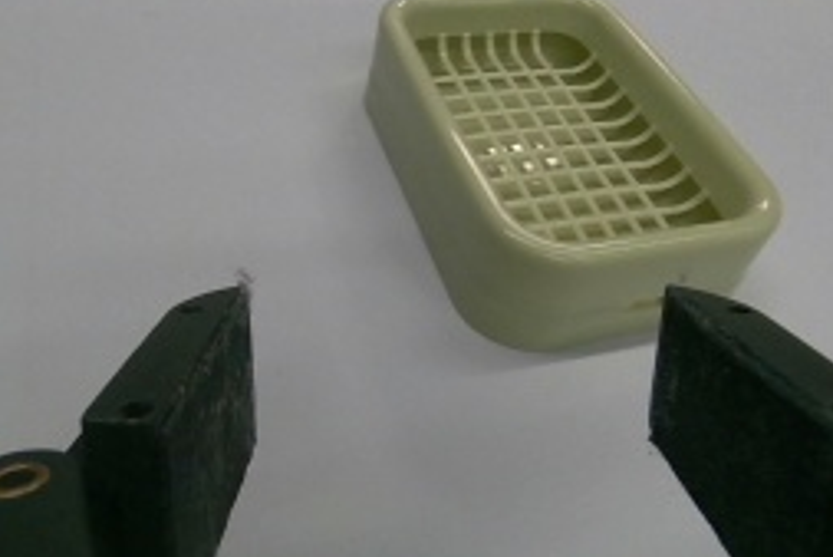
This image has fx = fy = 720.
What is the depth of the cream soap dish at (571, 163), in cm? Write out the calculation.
True size ≈ 9.1 cm
Edges: (415, 216), (688, 92)
Size in the image = √((688 − 415)² + (216 − 92)²) = 300 px
Depth = focal length × true size ÷ size in the image = 720 × 9.1 ÷ 300 = 21.8 cm
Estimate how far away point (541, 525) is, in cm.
15.6
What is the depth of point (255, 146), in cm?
22.3
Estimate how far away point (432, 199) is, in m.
0.196
